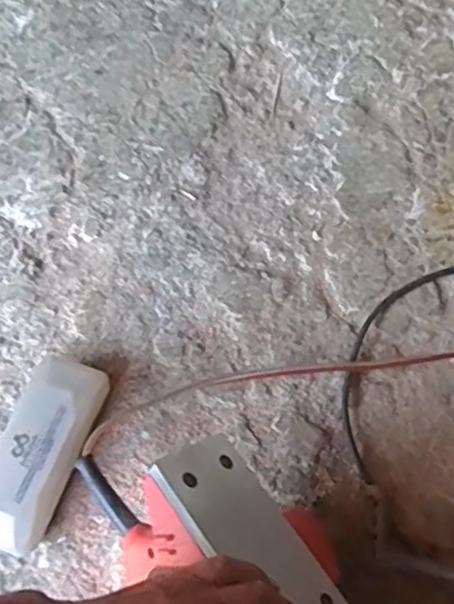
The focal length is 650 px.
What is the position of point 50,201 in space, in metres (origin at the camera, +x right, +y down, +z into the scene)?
(-0.175, -0.101, 0.681)

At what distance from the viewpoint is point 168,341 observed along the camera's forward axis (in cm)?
61.2

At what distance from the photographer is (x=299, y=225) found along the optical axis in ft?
2.132

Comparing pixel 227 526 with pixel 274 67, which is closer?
pixel 227 526

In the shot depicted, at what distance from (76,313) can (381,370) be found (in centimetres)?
29.0

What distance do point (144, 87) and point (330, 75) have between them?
203 millimetres

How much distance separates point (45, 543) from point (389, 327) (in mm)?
349

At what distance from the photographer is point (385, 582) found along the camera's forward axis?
0.500 m

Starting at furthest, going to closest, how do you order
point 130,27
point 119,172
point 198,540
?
point 130,27, point 119,172, point 198,540

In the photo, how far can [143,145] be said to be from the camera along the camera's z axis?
27.45 inches

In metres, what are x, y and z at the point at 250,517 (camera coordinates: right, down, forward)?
(0.017, 0.147, 0.446)

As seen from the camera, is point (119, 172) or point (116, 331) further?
point (119, 172)

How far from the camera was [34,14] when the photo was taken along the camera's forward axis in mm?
782

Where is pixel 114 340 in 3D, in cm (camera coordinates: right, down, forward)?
(-10.2, 3.6, 61.9)

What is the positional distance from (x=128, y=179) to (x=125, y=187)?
11 mm

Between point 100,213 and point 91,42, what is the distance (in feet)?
0.720

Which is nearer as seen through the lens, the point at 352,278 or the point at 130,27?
the point at 352,278

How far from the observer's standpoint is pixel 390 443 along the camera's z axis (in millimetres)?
554

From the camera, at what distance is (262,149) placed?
685 millimetres

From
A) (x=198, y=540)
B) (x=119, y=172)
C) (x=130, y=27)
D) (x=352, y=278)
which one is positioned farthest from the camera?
(x=130, y=27)

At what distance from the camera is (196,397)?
1.917 ft

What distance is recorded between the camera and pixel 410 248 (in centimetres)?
61.2

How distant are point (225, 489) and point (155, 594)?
0.097 m
